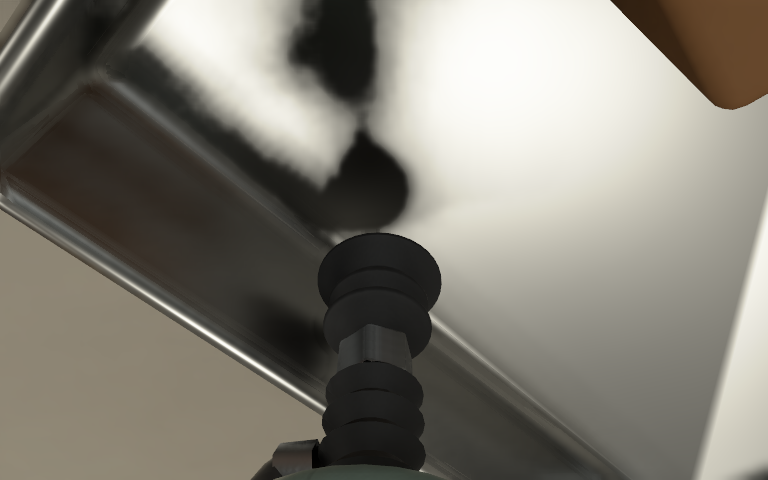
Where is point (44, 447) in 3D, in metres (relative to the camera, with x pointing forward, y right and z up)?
(0.204, -0.112, -0.068)

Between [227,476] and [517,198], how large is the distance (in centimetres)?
14.3

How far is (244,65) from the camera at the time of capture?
120mm

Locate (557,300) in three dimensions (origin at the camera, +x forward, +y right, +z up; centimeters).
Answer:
(15.3, 4.3, -1.5)

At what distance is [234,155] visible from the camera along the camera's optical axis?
5.17 inches

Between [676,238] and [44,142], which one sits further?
[676,238]

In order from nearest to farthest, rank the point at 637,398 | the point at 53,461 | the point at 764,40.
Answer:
the point at 764,40 → the point at 637,398 → the point at 53,461

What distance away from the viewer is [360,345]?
103mm

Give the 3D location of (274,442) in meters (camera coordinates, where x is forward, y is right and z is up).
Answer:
(0.199, -0.035, -0.065)

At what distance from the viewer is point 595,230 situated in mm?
140

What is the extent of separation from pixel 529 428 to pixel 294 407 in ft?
0.23

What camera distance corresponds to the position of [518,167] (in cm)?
13.1

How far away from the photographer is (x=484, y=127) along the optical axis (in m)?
0.13

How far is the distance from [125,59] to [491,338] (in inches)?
4.22

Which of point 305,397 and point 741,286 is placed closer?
point 305,397

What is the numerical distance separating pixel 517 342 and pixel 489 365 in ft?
0.04

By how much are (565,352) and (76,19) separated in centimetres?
13.4

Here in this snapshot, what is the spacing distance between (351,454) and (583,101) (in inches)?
3.18

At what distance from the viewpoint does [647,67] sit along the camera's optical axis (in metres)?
0.12

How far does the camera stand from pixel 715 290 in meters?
0.15

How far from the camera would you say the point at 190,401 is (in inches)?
7.41

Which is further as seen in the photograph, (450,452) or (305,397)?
(450,452)

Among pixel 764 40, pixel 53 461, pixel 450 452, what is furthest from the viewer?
pixel 53 461
